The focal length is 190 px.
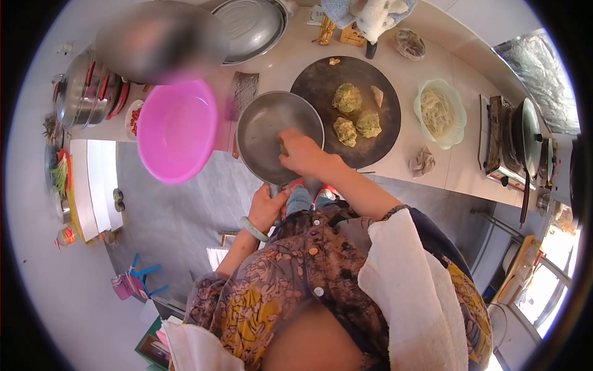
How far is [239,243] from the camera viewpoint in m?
0.361

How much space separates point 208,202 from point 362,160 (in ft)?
3.889

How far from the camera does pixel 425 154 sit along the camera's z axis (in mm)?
513

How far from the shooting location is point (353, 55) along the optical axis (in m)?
0.505

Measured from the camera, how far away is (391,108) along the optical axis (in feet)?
1.568

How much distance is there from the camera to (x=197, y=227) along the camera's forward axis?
1.369 m

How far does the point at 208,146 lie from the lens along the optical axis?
46.9cm

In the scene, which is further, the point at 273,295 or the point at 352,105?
the point at 352,105

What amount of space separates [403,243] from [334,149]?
39.3 cm

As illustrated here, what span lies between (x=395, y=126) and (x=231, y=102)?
1.679 ft

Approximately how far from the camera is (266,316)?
0.165 meters

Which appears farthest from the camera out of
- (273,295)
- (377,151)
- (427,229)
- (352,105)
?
(377,151)

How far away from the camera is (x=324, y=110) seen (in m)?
0.495

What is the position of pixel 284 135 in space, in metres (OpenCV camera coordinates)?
(-0.023, -0.102, 0.413)

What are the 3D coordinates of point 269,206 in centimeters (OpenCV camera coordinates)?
(-5.1, 5.2, 38.2)

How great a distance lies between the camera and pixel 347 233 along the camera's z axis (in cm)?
24.5

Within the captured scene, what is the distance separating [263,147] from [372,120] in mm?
293

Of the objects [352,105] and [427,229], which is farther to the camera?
[352,105]

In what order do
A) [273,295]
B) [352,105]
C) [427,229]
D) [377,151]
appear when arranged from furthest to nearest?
1. [377,151]
2. [352,105]
3. [427,229]
4. [273,295]

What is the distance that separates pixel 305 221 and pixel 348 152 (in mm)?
243

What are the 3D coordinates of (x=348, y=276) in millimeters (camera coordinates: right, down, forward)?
(60, 106, 187)

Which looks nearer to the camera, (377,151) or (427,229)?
(427,229)

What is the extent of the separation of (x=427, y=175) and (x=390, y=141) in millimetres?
196
